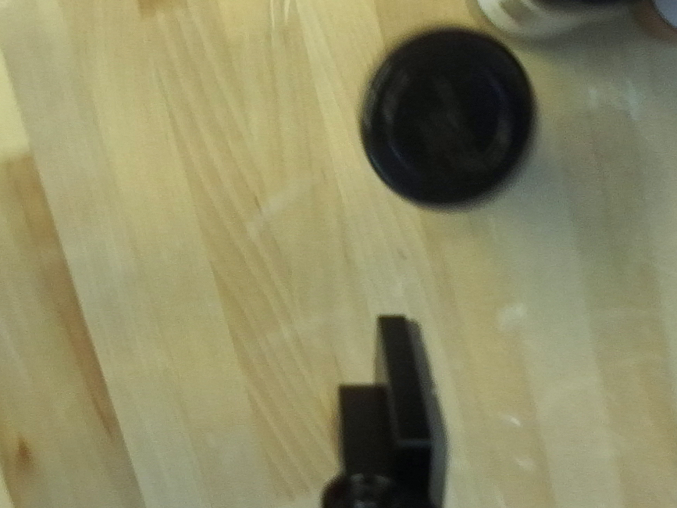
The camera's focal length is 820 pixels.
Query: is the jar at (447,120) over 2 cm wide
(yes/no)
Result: Yes
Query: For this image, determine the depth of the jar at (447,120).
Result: 8.1 in
